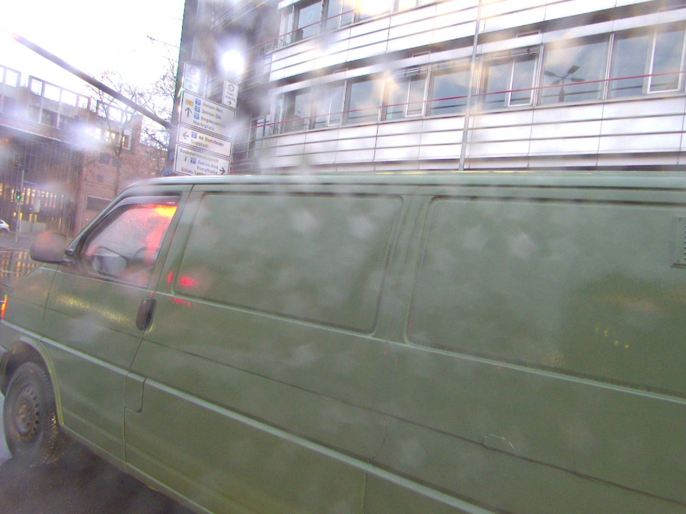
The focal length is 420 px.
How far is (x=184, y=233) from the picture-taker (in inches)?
84.5

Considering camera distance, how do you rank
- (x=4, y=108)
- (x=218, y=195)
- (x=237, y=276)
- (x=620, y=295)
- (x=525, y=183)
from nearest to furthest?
(x=620, y=295) → (x=525, y=183) → (x=237, y=276) → (x=218, y=195) → (x=4, y=108)

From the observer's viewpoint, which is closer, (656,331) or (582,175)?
(656,331)

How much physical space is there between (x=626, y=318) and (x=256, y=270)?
127 cm

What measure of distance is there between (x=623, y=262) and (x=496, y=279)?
38 centimetres

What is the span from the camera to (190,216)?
2.15m

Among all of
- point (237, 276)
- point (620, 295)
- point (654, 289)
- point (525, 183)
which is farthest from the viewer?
point (237, 276)

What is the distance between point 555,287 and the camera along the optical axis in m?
1.17

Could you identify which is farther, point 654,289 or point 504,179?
point 504,179

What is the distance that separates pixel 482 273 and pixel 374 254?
0.43 meters

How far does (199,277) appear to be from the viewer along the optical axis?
199 centimetres

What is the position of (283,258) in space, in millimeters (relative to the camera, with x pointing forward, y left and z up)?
(1837, 261, -6)

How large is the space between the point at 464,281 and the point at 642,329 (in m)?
0.52

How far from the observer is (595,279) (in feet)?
3.72

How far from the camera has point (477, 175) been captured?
1537mm

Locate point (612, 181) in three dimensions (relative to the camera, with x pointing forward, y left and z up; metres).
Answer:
(1.25, -0.80, 0.22)

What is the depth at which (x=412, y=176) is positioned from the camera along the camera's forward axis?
1677 millimetres

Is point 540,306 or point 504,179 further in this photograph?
point 504,179

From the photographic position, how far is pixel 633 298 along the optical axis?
119cm

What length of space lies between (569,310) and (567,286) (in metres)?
0.07

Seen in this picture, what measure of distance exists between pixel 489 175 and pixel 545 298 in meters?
0.52

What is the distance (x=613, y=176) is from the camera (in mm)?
1307

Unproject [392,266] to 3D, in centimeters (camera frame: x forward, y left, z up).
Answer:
(158, -18, -4)
